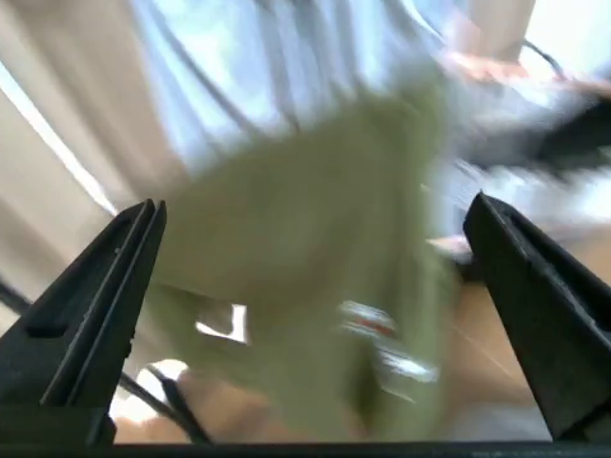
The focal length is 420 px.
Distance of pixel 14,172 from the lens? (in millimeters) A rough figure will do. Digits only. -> 648
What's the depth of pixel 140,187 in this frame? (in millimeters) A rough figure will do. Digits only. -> 854
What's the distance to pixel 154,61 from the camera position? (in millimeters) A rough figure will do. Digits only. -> 635
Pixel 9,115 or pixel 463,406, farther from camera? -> pixel 463,406
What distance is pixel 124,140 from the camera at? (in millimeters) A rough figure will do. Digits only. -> 789
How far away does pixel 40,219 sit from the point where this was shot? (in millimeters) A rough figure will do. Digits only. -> 736
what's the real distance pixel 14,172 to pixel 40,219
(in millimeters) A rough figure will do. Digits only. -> 116
